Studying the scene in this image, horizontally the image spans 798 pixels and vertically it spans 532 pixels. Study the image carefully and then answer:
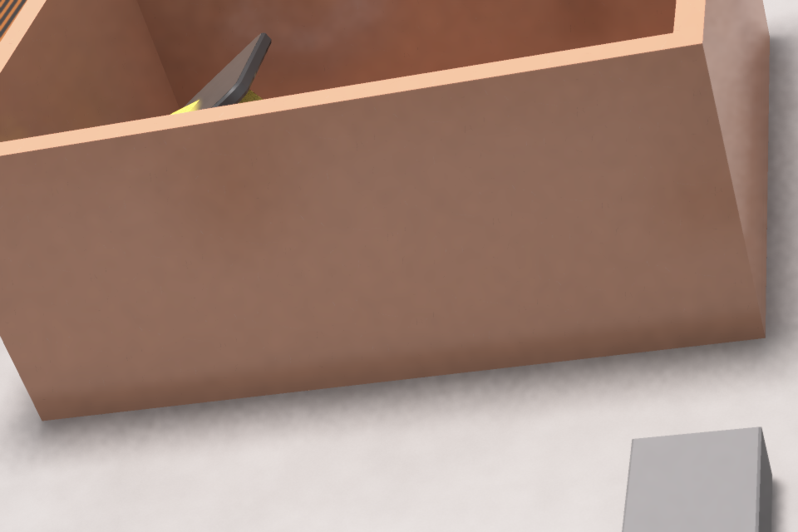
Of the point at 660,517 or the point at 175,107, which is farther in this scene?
the point at 175,107

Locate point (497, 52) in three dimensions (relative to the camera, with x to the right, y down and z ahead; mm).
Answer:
(62, -134, 1206)

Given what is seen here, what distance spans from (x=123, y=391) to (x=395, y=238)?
19.2 cm

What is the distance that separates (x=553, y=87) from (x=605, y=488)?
0.188 meters

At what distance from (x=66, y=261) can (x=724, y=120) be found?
1.129 feet

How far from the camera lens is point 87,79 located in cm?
114.1

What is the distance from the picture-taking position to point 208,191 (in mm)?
948

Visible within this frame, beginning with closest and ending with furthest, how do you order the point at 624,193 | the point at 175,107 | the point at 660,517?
the point at 660,517, the point at 624,193, the point at 175,107

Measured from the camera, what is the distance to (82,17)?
114.5 cm

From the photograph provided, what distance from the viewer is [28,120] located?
1.062 meters

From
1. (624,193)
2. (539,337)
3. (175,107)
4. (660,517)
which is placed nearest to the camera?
(660,517)

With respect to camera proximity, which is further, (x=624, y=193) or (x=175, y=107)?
(x=175, y=107)

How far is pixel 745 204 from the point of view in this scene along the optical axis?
93.6cm

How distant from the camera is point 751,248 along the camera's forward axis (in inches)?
36.86

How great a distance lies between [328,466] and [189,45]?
385mm

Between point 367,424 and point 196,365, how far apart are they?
104 millimetres

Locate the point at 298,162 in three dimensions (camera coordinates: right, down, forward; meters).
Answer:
(-0.049, -0.050, 0.929)

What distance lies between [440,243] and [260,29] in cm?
33.1

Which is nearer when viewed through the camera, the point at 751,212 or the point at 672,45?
the point at 672,45

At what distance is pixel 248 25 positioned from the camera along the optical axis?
1223 millimetres

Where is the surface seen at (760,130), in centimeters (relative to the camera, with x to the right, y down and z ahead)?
(19.9, -7.5, 105.3)

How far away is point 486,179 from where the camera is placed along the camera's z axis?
3.008ft

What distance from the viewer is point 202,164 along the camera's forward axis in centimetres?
93.9
